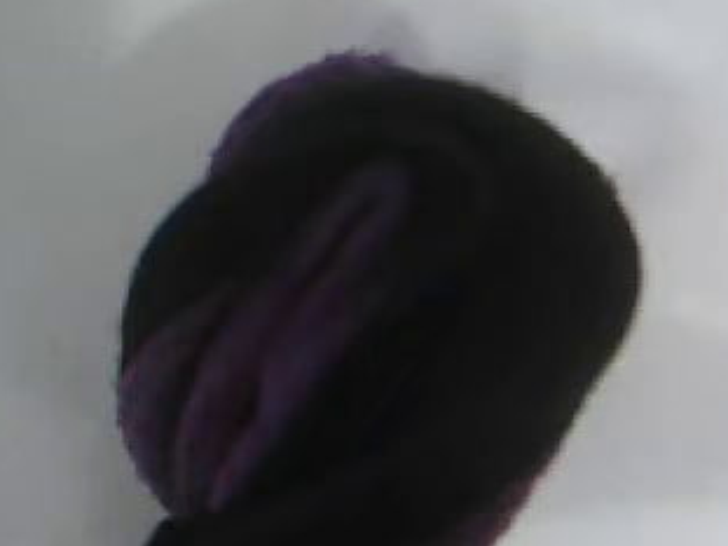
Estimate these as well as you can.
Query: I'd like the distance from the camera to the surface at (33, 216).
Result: 5.8 in
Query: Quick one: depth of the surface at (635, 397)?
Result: 5.6 in
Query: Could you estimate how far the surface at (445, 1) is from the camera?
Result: 5.1 in
